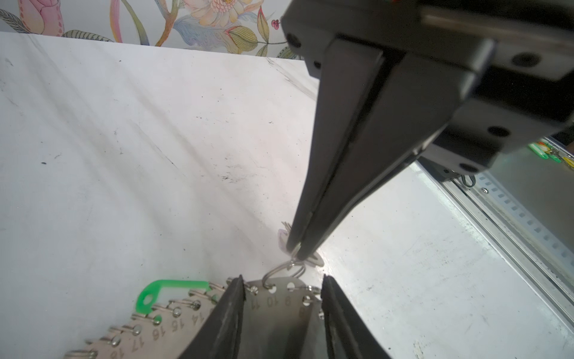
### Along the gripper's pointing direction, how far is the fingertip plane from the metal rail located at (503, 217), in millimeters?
159 mm.

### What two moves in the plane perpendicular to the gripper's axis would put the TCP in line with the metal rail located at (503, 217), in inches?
Right by 12.1 in and down by 3.5 in.

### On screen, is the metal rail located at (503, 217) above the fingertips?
Yes.

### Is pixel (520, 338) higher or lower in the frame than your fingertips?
Lower.

